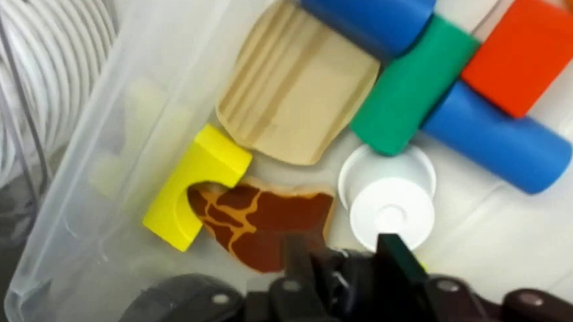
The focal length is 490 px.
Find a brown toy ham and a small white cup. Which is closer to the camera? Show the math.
Brown toy ham: at (251, 214), depth ≈ 26.6 cm
Small white cup: at (386, 184), depth ≈ 22.0 cm
Compare the depths: 22.0 < 26.6
Closer: small white cup
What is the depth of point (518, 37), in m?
0.204
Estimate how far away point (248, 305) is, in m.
0.125
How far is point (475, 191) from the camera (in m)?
0.260
